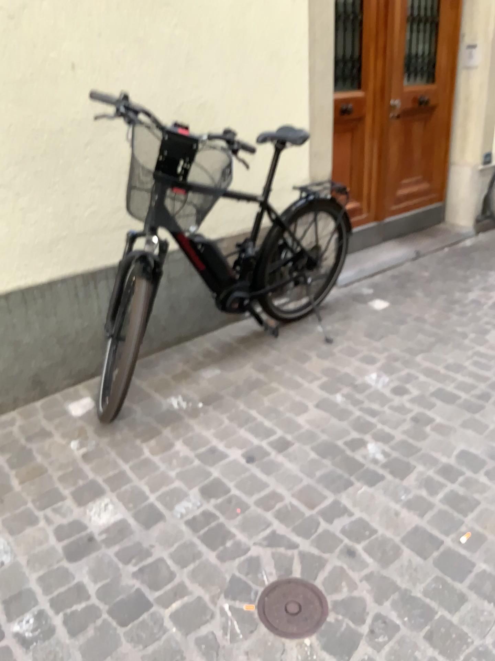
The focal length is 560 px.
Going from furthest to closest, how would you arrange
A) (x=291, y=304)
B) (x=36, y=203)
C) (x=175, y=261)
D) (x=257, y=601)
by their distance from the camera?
(x=291, y=304), (x=175, y=261), (x=36, y=203), (x=257, y=601)

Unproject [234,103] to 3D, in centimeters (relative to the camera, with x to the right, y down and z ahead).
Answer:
(-7, -109, 271)

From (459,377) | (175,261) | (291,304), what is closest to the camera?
(459,377)

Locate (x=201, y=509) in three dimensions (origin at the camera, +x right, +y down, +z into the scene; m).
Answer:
(-0.16, 0.59, 1.84)

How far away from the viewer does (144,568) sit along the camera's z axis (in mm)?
1635

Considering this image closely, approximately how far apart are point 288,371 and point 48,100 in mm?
1519

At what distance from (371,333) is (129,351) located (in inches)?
56.4

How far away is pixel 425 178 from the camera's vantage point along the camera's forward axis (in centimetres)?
441

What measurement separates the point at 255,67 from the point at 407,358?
1.60m

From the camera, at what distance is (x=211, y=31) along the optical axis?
2.53m

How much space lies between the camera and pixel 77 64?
2.19m

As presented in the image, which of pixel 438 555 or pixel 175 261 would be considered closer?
pixel 438 555

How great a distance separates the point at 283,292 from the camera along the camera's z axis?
301 centimetres

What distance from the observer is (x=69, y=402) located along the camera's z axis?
245 centimetres

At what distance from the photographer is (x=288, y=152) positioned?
302 cm

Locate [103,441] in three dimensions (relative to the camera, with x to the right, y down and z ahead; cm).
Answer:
(-57, 44, 219)

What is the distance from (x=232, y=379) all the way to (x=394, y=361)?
0.78 metres

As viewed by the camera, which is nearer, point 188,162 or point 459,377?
point 188,162

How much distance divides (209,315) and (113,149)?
3.25ft

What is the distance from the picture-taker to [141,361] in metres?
2.70

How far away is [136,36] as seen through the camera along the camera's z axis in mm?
2312

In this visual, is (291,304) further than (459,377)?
Yes

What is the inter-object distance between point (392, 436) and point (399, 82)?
9.16 feet
